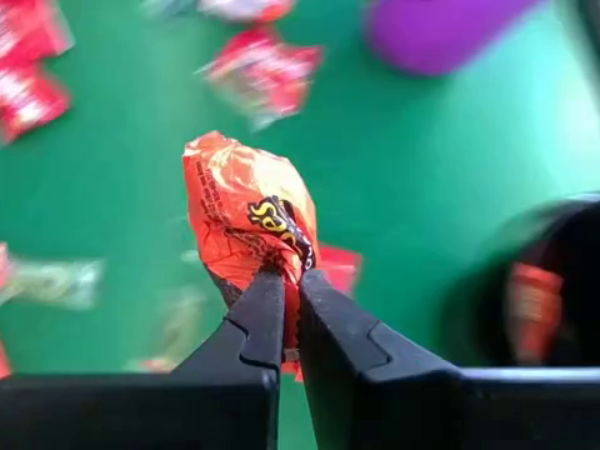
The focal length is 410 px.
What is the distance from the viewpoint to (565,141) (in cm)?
40.2

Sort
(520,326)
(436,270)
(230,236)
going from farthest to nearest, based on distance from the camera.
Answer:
(436,270) → (520,326) → (230,236)

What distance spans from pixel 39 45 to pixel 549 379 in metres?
0.430

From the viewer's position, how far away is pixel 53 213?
302mm

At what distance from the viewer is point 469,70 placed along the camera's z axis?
409mm

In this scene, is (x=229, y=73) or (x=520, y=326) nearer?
(x=520, y=326)

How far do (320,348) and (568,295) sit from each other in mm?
334

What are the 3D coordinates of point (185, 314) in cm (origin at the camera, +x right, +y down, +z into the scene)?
(-8.5, 6.6, 29.6)

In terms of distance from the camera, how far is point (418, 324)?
1.075ft

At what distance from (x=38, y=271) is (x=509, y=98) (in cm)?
44.1

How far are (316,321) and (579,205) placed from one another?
22.8 cm

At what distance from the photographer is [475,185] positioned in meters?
0.373

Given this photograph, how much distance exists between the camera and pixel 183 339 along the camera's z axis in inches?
11.41

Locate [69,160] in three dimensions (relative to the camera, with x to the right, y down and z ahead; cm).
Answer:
(-19.0, -5.3, 31.7)

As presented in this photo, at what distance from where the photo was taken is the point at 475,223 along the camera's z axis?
362mm

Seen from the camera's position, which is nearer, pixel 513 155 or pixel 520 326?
pixel 520 326

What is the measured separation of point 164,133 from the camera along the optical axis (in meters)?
0.338

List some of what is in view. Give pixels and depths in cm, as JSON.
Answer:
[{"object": "orange-red candy", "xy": [245, 214], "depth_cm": 10.5}]
